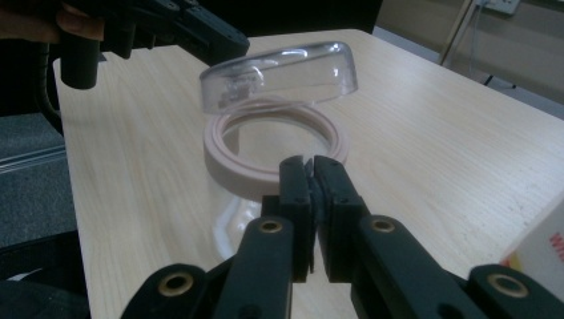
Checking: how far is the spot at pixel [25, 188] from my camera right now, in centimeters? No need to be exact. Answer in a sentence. The spot at pixel [25, 188] sits 102 centimeters from the camera.
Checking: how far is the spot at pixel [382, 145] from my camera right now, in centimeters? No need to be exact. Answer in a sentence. The spot at pixel [382, 145] sits 32 centimeters from the camera.
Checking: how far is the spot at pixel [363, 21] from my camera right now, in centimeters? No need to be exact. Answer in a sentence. The spot at pixel [363, 21] sits 128 centimeters from the camera.
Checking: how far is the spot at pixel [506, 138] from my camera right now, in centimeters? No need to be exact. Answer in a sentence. The spot at pixel [506, 138] sits 36 centimeters from the camera.
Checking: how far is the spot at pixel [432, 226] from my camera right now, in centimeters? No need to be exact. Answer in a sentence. The spot at pixel [432, 226] sits 24 centimeters from the camera.
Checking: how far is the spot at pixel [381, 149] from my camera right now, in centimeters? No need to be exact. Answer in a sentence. The spot at pixel [381, 149] sits 31 centimeters from the camera.
